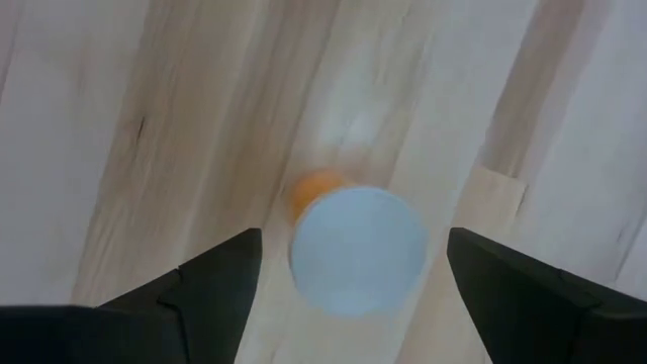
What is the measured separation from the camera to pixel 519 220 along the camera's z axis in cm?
19.1

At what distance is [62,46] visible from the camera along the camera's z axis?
0.446ft

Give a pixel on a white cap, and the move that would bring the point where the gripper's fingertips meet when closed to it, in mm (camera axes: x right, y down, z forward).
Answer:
(356, 248), offset (0, 2, -5)

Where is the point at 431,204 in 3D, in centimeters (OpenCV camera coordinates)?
(5.9, 1.1, 17.9)

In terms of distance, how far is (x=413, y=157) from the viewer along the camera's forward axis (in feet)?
0.567

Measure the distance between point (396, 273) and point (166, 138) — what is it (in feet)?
0.381

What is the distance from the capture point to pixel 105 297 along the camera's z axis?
156 millimetres

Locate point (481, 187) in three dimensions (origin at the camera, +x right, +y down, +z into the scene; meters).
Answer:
(0.089, 0.002, 0.183)

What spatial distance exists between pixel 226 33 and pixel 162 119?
49 millimetres

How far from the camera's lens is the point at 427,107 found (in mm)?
169

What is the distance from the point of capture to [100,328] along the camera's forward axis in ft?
0.134

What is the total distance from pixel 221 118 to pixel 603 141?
8.54 inches

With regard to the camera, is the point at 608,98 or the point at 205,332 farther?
the point at 608,98

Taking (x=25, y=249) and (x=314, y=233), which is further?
(x=25, y=249)

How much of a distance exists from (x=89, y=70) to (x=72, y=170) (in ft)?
0.146

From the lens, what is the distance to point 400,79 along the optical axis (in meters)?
0.165

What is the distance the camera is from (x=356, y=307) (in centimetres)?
10.8

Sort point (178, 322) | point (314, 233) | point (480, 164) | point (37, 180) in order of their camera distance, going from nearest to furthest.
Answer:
point (178, 322)
point (314, 233)
point (37, 180)
point (480, 164)
